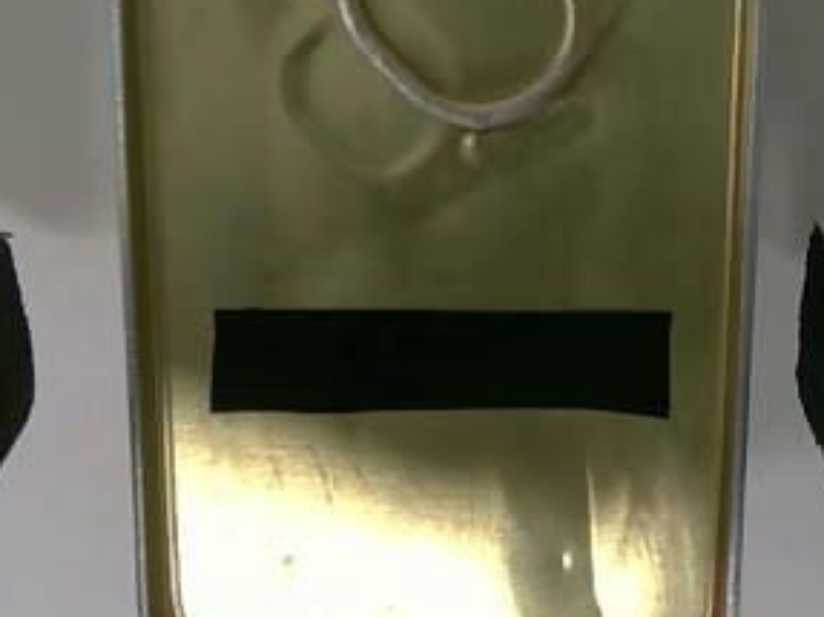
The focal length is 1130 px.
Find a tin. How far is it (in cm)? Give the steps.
Pixel: (437, 552)
Opposite edges: (127, 227), (750, 243)
Span in pixels = sqrt((750 - 127)^2 + (243 - 227)^2) = 623 px
Actual span ≈ 6.1 cm
Distance from the camera = focal length * actual span / span in pixels = 1130 * 6.1 / 623 = 11.1 cm
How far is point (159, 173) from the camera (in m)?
0.109
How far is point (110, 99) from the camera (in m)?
0.155
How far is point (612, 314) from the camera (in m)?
0.110
